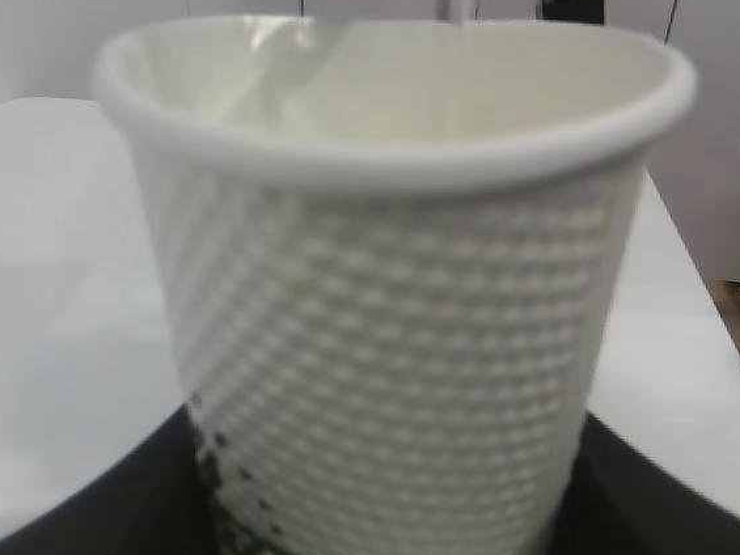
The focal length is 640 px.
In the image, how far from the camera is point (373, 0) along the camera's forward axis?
144.2 cm

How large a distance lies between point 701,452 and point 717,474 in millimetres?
11

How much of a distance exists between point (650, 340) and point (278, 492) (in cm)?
29.2

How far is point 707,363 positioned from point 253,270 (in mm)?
308

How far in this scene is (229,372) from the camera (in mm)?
70

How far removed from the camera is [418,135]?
0.391ft

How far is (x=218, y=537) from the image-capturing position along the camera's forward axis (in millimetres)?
102

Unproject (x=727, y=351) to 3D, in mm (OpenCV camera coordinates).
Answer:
(176, 36, 321)

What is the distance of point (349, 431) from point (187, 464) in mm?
33

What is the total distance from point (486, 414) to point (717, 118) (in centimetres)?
162.1

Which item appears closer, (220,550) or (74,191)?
(220,550)

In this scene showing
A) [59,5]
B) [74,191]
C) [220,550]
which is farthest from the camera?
[59,5]

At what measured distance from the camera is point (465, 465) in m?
0.071

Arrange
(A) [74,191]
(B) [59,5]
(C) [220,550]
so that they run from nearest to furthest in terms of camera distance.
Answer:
1. (C) [220,550]
2. (A) [74,191]
3. (B) [59,5]

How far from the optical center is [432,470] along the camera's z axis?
0.071 m

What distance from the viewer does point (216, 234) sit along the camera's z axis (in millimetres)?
61

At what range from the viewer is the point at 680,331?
0.334 m

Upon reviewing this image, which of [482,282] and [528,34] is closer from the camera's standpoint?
[482,282]

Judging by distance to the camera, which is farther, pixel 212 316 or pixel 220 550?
pixel 220 550

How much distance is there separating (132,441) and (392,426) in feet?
0.717

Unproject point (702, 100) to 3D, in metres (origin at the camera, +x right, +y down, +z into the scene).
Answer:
(0.738, -0.394, 1.431)

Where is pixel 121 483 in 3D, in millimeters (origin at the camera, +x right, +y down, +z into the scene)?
(-32, 26, 84)

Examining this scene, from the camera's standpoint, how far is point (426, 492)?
0.237 ft
